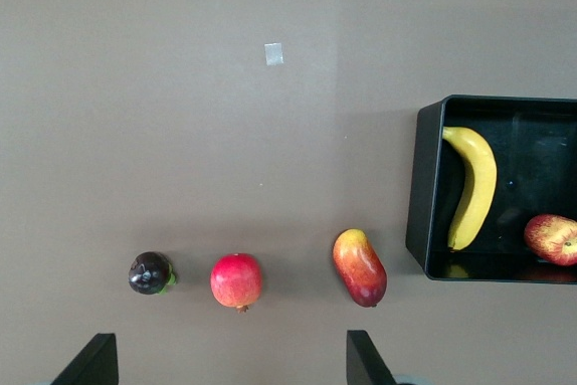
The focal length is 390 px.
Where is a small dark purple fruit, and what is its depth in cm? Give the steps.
Position in the image: (149, 272)
Edges: (142, 294), (159, 253)
Span in the image = sqrt((159 - 142)**2 + (294 - 253)**2) = 44 px
Physical span ~ 6.3 cm
Distance = focal length * physical span / span in the image = 390 * 6.3 / 44 = 55.8 cm
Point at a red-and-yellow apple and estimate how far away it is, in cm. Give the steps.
Position in the image: (552, 239)
Edges: (550, 214), (550, 262)
Span in the image = 262 - 214 = 48 px
Physical span ~ 7.0 cm
Distance = focal length * physical span / span in the image = 390 * 7.0 / 48 = 56.9 cm
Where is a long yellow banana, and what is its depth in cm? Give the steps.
Position in the image: (469, 184)
Edges: (468, 129), (474, 239)
Span in the image = sqrt((474 - 468)**2 + (239 - 129)**2) = 110 px
Physical span ~ 16.1 cm
Distance = focal length * physical span / span in the image = 390 * 16.1 / 110 = 57.1 cm
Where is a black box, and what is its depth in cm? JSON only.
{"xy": [419, 189], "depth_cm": 55.0}
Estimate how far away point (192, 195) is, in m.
0.595
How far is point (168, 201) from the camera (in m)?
0.597
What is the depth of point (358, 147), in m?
0.583
